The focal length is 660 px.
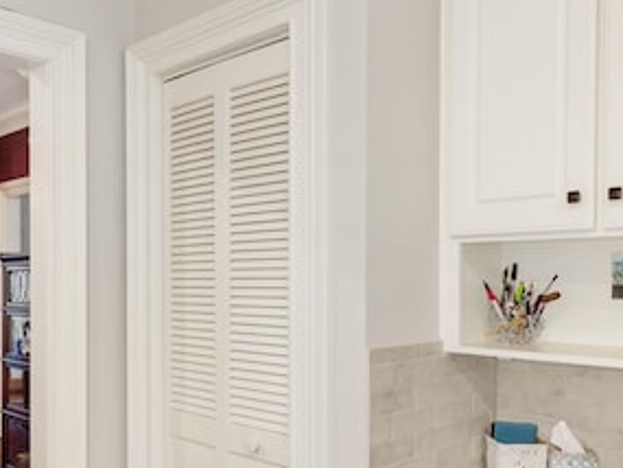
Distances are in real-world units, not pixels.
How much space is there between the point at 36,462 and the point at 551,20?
200 cm

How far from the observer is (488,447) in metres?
2.03

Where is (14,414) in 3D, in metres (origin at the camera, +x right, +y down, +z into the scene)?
(-1.85, 1.12, 3.88)

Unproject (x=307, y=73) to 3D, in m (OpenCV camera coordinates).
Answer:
(-0.02, -0.42, 1.79)

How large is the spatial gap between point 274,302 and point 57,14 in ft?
3.90

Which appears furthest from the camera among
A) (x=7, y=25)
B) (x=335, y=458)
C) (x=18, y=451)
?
(x=18, y=451)

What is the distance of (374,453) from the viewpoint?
166 cm

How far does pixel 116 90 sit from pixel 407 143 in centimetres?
108

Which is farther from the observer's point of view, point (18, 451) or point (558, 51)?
point (18, 451)

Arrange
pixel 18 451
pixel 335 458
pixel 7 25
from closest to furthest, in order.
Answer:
pixel 335 458, pixel 7 25, pixel 18 451

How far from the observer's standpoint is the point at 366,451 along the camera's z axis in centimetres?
164

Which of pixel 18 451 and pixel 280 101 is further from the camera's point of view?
pixel 18 451

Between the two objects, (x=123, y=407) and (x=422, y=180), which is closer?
(x=422, y=180)

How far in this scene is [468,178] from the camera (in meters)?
1.87

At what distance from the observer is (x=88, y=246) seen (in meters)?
2.16

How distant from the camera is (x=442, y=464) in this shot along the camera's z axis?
6.24 feet

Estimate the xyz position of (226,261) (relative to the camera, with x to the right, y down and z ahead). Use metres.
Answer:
(-0.27, 0.09, 2.03)

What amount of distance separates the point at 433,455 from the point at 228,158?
106cm

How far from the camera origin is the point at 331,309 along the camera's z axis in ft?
5.63

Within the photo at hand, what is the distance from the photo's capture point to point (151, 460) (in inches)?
86.2

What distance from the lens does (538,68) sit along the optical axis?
5.80 ft

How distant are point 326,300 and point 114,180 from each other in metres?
0.97

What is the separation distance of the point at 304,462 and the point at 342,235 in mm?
611
